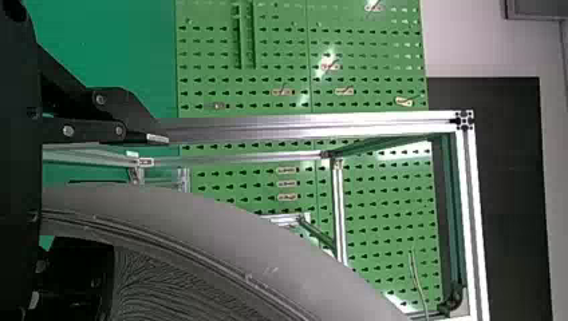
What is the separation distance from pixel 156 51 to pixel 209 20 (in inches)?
13.45

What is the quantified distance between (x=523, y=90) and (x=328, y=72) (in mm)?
941

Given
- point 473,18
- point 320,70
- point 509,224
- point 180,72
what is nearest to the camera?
point 180,72

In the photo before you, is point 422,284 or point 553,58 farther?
point 553,58

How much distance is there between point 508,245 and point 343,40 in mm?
1131

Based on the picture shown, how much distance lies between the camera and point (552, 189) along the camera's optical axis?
1.332 meters

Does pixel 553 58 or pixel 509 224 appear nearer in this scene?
pixel 509 224

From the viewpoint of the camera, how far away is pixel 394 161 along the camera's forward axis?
1149mm

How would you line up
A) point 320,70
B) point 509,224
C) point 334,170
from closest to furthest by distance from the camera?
point 334,170, point 320,70, point 509,224

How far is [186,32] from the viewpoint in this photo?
3.534ft

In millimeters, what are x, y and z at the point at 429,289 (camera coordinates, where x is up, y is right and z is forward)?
(-497, 570, 1120)

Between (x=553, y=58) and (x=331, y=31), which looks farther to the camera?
(x=553, y=58)

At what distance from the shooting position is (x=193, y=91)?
1.063m

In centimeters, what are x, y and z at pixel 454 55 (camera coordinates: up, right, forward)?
(49.6, 79.3, 132.5)

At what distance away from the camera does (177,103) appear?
1046 millimetres

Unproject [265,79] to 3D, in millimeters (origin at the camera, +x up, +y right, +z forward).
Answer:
(319, -66, 1108)

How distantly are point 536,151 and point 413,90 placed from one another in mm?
673

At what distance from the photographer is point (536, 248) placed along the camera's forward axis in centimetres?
126.6

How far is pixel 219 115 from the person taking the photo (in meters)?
1.067

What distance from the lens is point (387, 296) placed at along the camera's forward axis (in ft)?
3.581

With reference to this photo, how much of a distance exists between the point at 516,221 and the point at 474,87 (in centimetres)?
62.0

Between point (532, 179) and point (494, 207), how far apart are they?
0.773 ft

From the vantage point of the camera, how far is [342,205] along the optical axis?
64.3cm
